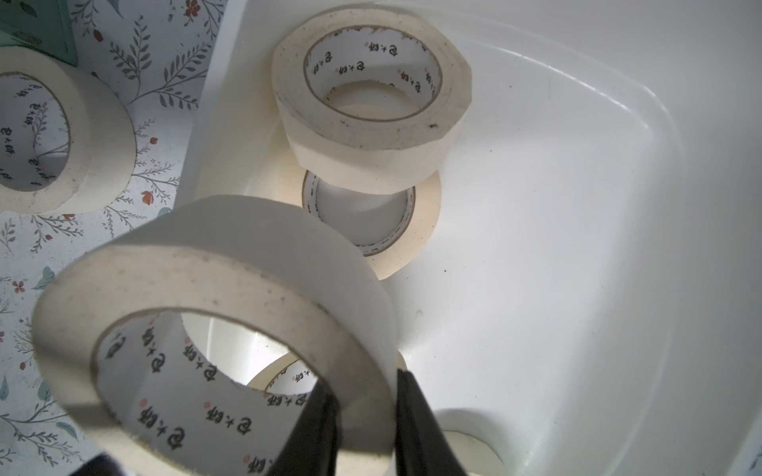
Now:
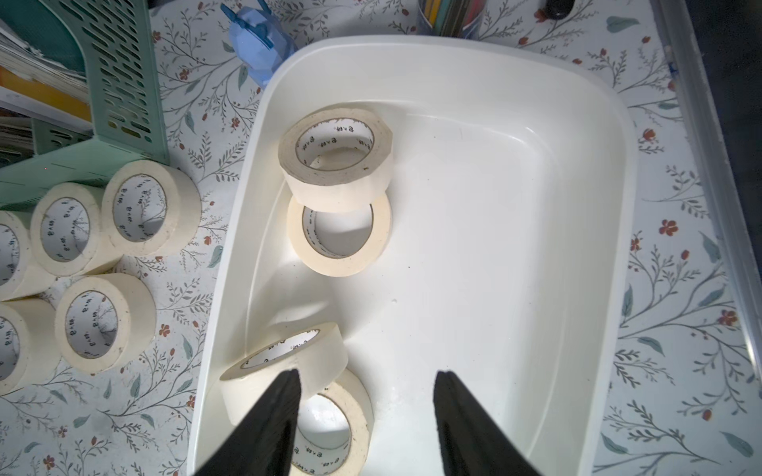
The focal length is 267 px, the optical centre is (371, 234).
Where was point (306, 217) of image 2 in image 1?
[307, 188]
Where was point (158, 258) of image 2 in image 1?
[68, 216]
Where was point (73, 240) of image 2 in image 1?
out of view
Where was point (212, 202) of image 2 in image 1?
[154, 139]
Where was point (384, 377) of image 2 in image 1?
hidden
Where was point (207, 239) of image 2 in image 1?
[147, 196]
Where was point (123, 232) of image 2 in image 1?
[1, 170]
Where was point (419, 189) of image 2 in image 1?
[476, 163]
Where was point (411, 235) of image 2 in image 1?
[456, 228]
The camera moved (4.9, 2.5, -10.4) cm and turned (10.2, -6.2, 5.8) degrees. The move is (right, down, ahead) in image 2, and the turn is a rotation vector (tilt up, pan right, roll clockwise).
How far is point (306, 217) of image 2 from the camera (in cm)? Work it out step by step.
Match in image 1: (307, 188)
Lens distortion: small
Without the rotation = (307, 188) rotated by (-10.2, 6.2, -5.8) degrees = (336, 241)
Shift in x = 336 − 306 = 30 px
Pixels from centre = 336 − 371 = -35 px
Depth = (focal length × move right − pixels from centre × move ahead) / shift = (267 × 4.9 − (-35) × (-10.4)) / 30 = (1308.3 − 364) / 30 = 944.3 / 30 = 31.5 cm
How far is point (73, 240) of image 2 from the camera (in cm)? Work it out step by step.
Match in image 1: out of view, so can't triangulate
Estimated depth ≈ 39.0 cm
